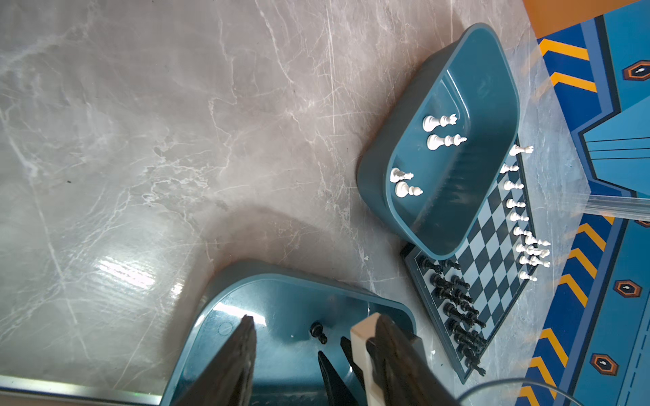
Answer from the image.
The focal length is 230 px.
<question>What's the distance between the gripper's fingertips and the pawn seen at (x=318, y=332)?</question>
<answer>I estimate 20.0 cm.</answer>
